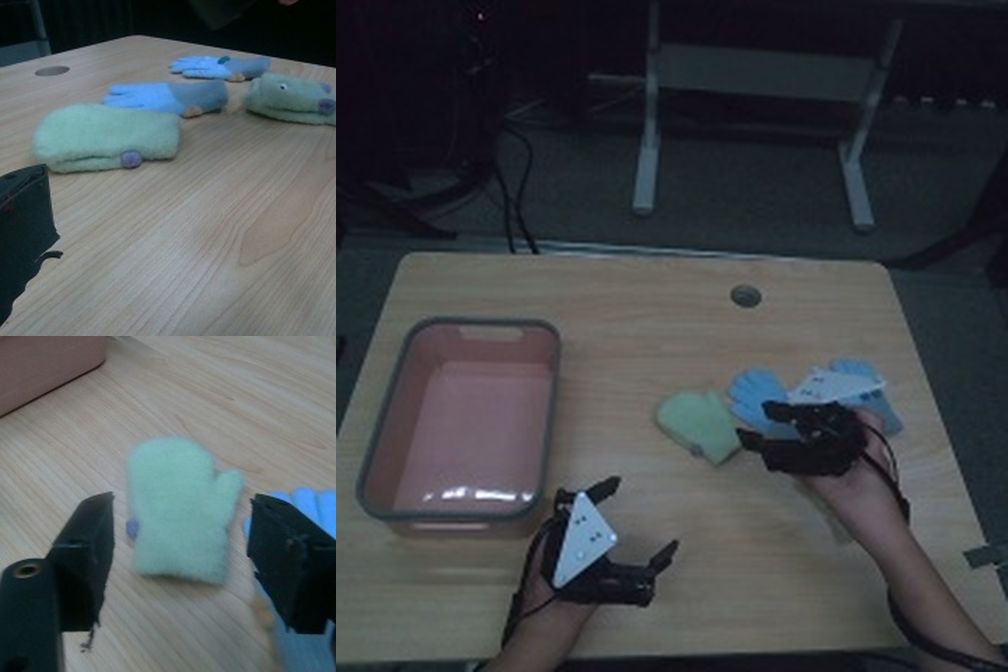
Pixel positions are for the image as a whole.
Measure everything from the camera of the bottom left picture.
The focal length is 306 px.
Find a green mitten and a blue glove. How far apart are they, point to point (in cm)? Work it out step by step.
Green mitten: at (178, 507), depth ≈ 20.6 cm
Blue glove: at (335, 512), depth ≈ 21.4 cm
Difference across the image ≈ 11.2 cm
Depth difference = 21.4 − 20.6 = 0.8 cm
Total distance = √(difference across the image² + depth difference²) = √(11.2² + 0.8²) = 11.2 cm
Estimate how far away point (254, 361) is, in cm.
34.1
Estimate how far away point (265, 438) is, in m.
0.27
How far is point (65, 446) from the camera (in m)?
0.27
